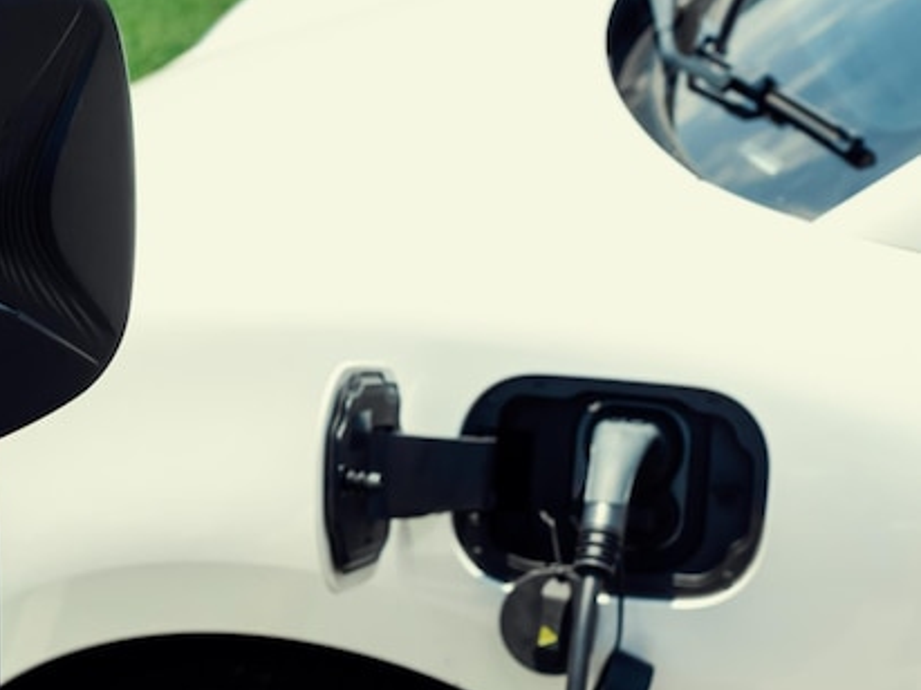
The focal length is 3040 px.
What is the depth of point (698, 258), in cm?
217.8
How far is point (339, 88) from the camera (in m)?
2.546
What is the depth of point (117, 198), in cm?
178.2
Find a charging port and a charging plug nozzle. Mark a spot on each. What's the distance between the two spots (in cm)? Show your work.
Charging port: pixel (664, 500), depth ~ 216.1 cm
Charging plug nozzle: pixel (610, 487), depth ~ 211.0 cm
Difference in the image plane ~ 4.7 cm
Depth difference = 216.1 - 211.0 = 5.1 cm
Straight-line distance = sqrt(difference in the image plane**2 + depth difference**2) = sqrt(4.7**2 + 5.1**2) = 6.9 cm
